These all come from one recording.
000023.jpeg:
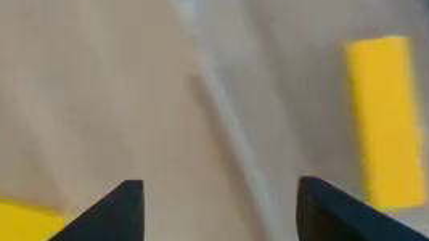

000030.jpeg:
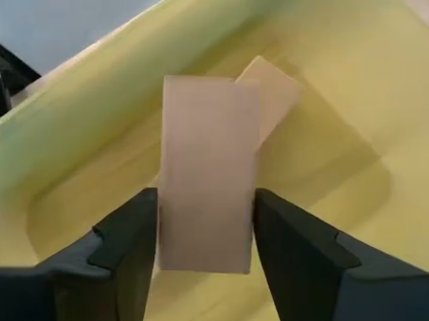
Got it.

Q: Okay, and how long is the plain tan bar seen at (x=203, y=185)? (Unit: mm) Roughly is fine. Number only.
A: 60
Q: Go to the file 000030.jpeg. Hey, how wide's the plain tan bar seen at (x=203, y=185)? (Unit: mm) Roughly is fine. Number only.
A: 29
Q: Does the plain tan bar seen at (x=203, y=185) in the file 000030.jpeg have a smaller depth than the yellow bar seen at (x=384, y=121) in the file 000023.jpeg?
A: yes
